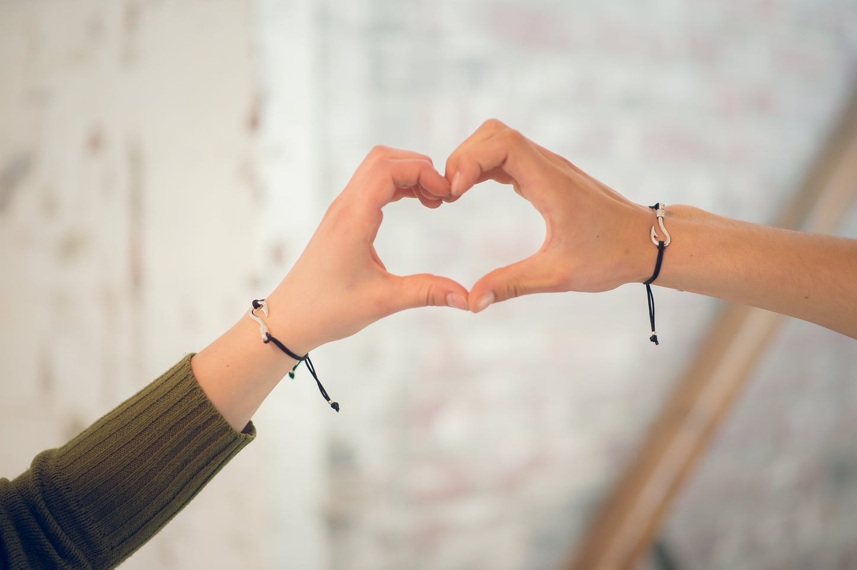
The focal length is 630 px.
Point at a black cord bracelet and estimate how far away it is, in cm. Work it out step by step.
Position in the image: (660, 258)
Endpoints: (651, 340), (662, 202)
Size in the image = √((662 − 651)² + (340 − 202)²) = 138 px
Actual size ≈ 9.3 cm
Depth = focal length × actual size ÷ size in the image = 630 × 9.3 ÷ 138 = 42.5 cm
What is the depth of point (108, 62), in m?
0.587
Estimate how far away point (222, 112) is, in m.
0.584
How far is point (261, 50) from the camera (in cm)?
57.1
